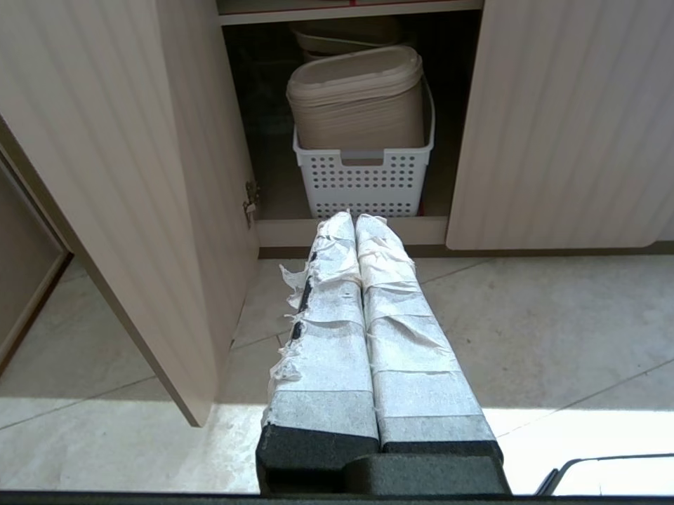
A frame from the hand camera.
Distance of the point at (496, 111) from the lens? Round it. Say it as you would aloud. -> Seventy-two centimetres.
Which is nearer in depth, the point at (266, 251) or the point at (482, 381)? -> The point at (482, 381).
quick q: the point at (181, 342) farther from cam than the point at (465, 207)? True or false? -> False.
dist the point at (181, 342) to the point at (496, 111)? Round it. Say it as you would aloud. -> Fifty-nine centimetres.
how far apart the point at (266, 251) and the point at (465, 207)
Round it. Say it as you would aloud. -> Forty-three centimetres.
